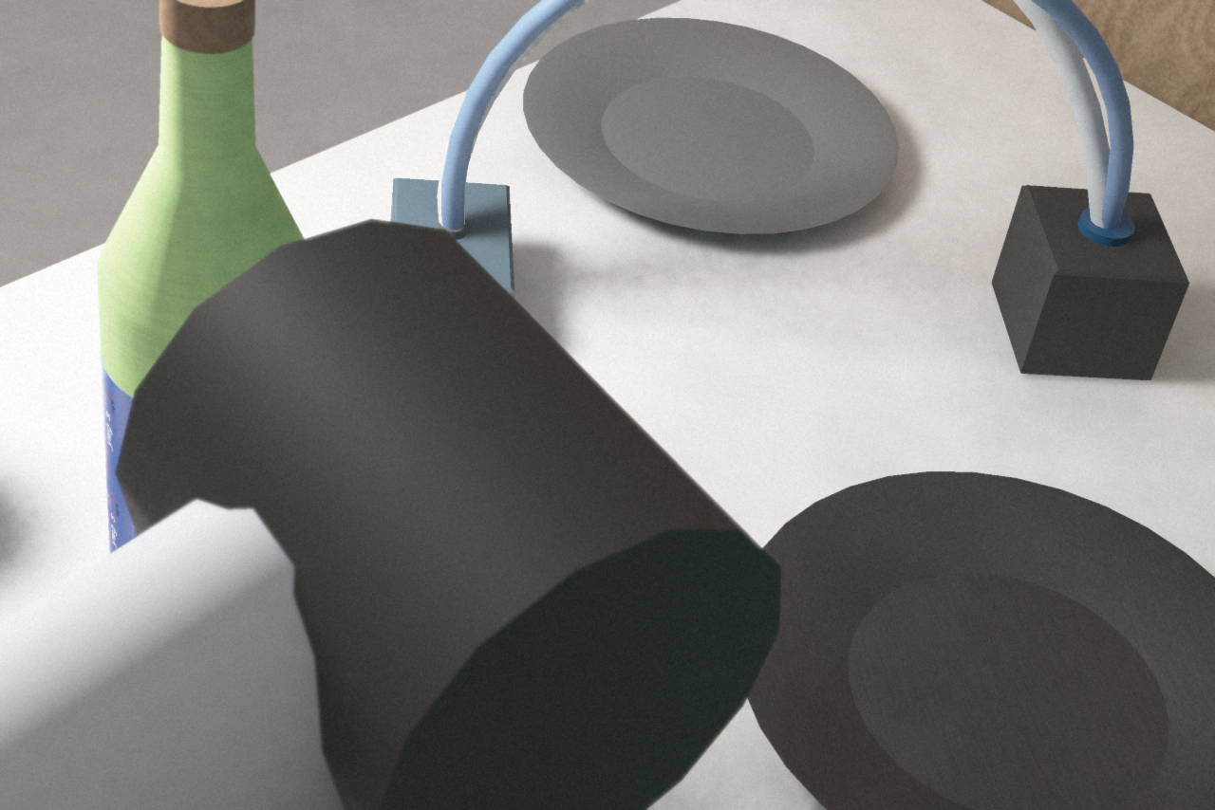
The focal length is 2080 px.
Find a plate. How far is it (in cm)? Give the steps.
Pixel: (710, 125)
Endpoints: (524, 88), (896, 162)
Apparent span = sqrt((896 - 524)^2 + (162 - 88)^2) = 379 px
Real span ≈ 21.0 cm
Distance from the camera = focal length * real span / apparent span = 2080 * 21.0 / 379 = 115.3 cm
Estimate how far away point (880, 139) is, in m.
1.160
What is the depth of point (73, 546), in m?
0.874
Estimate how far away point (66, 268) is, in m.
1.010
